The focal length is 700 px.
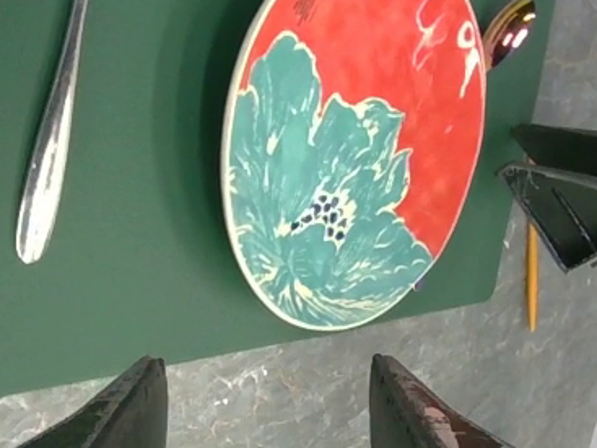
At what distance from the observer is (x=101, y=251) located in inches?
12.41

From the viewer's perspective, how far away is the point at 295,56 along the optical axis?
0.355m

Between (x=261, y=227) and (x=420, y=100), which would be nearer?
(x=261, y=227)

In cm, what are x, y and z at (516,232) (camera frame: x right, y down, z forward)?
(18.3, 0.8, 59.9)

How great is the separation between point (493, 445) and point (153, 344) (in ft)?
0.895

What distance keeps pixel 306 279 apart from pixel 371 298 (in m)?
0.067

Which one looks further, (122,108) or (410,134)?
(410,134)

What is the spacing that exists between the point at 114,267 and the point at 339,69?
159mm

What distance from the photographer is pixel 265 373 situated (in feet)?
1.357

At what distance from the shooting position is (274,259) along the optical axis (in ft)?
1.199

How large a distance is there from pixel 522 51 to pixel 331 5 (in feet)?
0.752

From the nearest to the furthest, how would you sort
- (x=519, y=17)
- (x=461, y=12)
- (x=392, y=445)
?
(x=392, y=445)
(x=461, y=12)
(x=519, y=17)

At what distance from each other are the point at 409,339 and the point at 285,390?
128 mm

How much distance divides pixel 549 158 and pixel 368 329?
0.199m

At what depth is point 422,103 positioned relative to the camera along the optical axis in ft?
1.440

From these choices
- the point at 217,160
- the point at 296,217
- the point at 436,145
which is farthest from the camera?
the point at 436,145

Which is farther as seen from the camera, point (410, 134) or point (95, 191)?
point (410, 134)

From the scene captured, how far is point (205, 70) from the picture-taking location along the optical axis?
336 millimetres

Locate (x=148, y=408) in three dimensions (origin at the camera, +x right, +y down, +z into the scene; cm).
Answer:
(-2.6, 3.2, 11.9)

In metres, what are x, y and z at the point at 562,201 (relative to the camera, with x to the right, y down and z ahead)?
(0.169, -0.014, 0.461)

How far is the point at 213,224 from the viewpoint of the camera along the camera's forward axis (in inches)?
14.14

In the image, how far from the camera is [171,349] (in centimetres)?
35.6

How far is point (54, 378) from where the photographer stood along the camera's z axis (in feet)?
1.020
